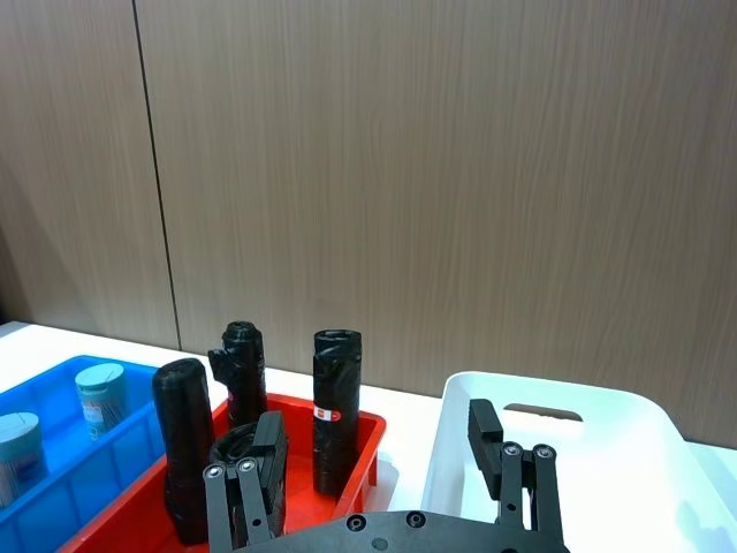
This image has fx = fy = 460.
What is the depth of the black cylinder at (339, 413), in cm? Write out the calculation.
True span ≈ 4.1 cm
Endpoints: (314, 413), (357, 413)
Apparent span = 357 - 314 = 43 px
Depth = focal length * true span / apparent span = 460 * 4.1 / 43 = 43.9 cm
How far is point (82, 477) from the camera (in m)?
0.40
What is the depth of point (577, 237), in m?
0.51
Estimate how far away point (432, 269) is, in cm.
57.3
